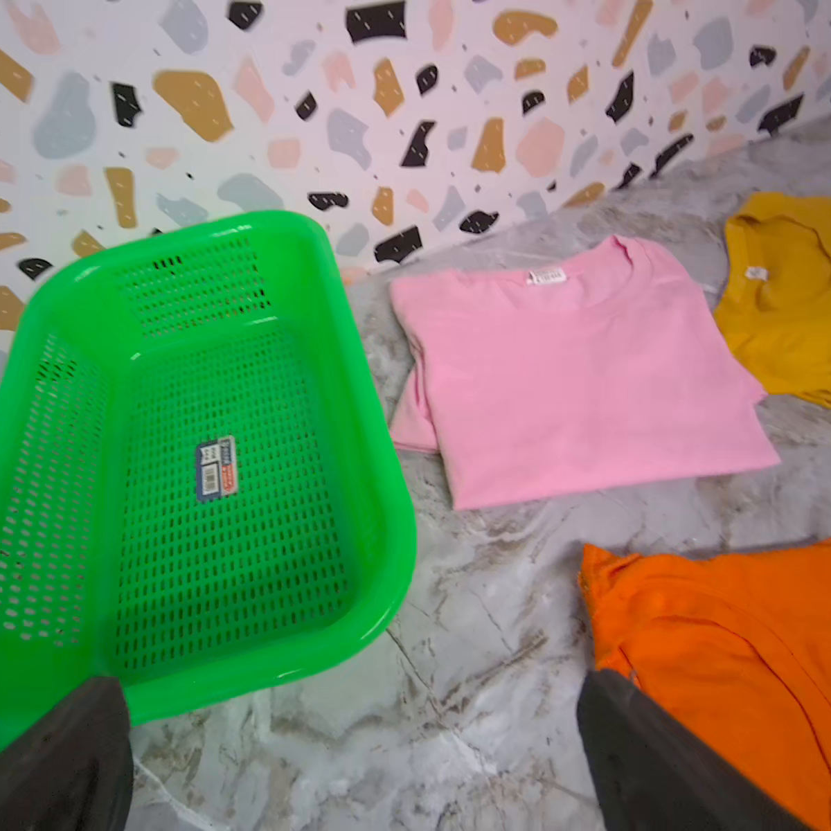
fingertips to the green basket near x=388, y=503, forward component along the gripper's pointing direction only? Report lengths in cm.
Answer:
Around 14.9 centimeters.
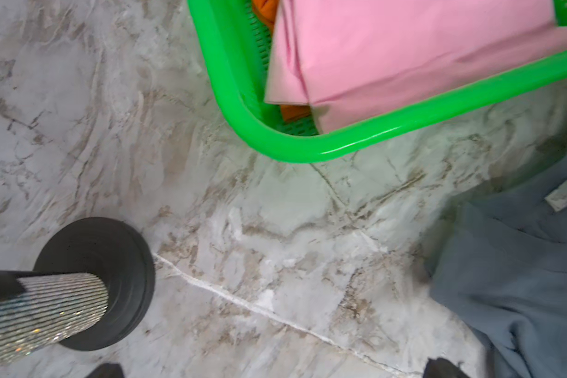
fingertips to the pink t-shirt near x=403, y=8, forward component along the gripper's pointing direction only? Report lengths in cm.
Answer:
Around 26.0 centimeters.
